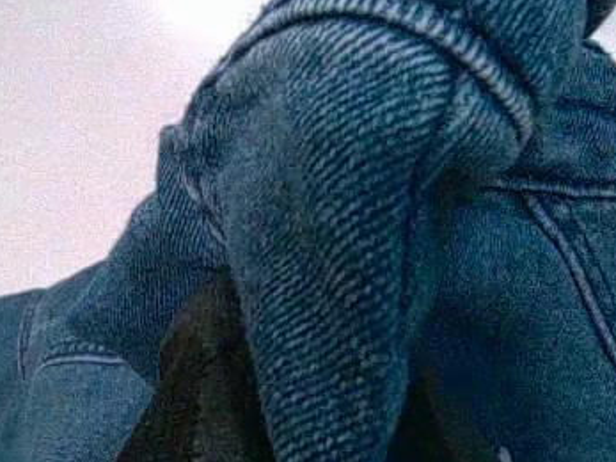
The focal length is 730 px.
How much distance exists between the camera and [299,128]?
0.064 m

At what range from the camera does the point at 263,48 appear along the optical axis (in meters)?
0.070

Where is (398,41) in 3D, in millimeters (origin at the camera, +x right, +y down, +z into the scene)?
(8, -16, 63)

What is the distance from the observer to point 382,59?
0.208 ft

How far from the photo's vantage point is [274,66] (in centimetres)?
6.8

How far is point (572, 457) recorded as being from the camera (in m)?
0.109

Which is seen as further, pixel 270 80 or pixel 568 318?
pixel 568 318

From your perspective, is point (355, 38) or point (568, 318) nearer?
point (355, 38)

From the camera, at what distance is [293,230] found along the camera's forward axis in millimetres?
63

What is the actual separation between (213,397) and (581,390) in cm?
7.2

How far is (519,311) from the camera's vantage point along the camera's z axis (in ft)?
0.374

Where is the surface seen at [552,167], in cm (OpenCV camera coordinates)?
(3.8, -1.0, 11.8)

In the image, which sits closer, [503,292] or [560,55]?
[560,55]

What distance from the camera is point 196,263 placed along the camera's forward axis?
0.330 ft

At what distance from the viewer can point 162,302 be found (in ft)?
0.356

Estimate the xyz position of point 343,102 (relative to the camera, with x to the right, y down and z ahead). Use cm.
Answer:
(0.3, -1.1, 6.3)

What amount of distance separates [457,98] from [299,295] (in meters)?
0.022

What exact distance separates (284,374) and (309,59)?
2.8 centimetres

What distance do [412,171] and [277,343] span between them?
0.061ft
